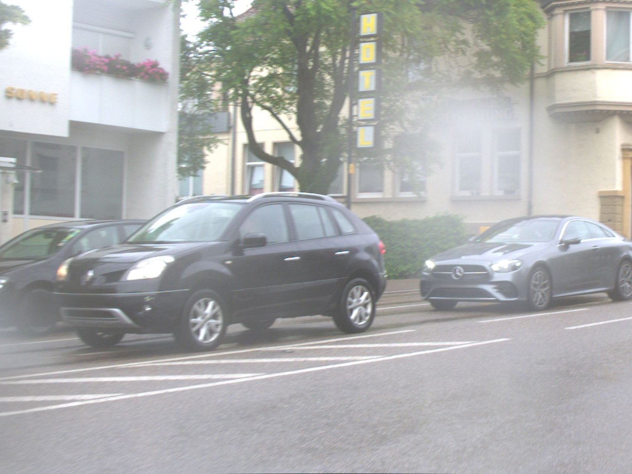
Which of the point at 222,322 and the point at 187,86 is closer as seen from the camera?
the point at 222,322

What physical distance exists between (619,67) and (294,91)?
9202mm

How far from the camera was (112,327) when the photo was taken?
47.0 ft

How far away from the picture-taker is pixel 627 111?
3806 cm

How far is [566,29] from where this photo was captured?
129 feet

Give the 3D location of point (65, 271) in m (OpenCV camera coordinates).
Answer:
(-2.63, 0.37, 14.26)

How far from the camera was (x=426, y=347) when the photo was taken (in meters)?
14.2

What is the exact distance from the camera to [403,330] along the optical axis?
15982 mm

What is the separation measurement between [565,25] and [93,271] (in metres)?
27.6

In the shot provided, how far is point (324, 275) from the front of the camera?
619 inches

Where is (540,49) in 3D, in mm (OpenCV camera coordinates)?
(5737, -4760, 34576)

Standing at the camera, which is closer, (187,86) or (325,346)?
(325,346)

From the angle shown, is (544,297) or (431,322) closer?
(431,322)

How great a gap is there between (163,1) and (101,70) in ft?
9.87

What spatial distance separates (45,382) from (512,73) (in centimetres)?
2806

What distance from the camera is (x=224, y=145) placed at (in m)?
48.2

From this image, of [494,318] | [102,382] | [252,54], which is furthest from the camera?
[252,54]

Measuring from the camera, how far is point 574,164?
3914cm

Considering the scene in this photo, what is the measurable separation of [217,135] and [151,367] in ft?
93.0

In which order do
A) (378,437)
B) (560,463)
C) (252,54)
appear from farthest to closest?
(252,54) → (378,437) → (560,463)

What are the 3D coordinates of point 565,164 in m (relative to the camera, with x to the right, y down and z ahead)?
(7.26, -2.09, 39.36)

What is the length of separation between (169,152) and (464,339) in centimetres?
1911

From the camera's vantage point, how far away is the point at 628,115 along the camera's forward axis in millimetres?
38073
